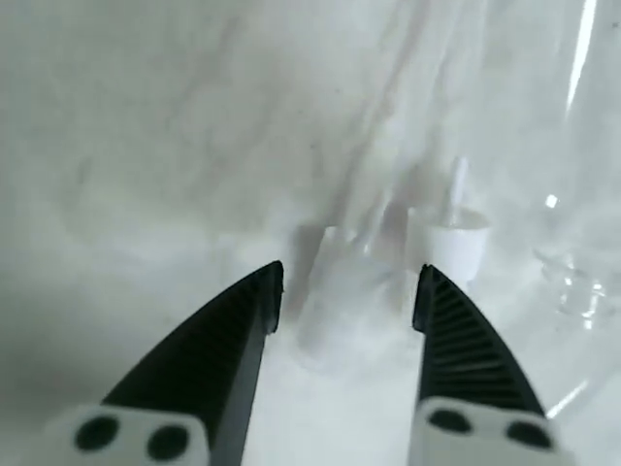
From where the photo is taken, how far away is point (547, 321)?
0.155 meters

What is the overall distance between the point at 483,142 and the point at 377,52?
0.143 ft

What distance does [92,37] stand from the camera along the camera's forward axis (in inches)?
5.05

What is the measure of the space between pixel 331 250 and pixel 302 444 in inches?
3.10

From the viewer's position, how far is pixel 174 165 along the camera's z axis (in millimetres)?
137

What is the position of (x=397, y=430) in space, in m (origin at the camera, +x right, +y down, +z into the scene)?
(0.030, 0.075, 0.166)

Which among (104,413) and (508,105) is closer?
(104,413)

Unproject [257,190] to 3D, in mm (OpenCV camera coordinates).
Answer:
(-20, -14, 140)

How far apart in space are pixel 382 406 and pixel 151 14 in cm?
15.1

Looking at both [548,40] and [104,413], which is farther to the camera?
[548,40]

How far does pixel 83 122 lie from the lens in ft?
0.439

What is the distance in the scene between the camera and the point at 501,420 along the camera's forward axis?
77 mm

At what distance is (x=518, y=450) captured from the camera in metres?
0.071

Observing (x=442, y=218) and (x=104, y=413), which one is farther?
(x=442, y=218)

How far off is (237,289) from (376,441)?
89 millimetres

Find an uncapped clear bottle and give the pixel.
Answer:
[577,175]

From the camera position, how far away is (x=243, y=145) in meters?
0.137

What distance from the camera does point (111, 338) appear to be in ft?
0.496
